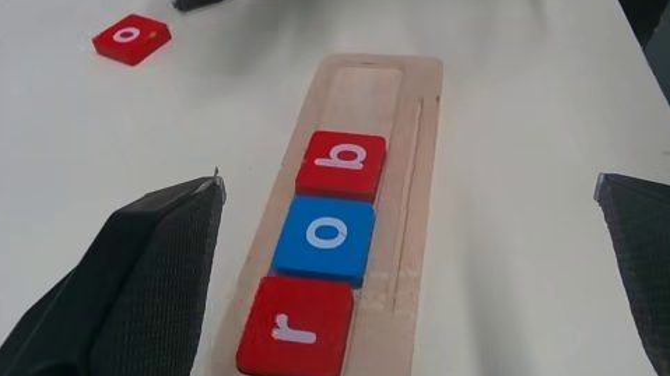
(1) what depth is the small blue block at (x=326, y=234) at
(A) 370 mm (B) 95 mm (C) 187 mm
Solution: (C)
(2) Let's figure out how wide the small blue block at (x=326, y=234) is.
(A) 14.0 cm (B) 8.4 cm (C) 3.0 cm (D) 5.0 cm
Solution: (C)
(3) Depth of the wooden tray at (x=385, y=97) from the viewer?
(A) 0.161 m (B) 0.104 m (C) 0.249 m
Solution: (C)
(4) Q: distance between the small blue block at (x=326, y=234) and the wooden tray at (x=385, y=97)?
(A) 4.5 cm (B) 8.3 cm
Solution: (B)
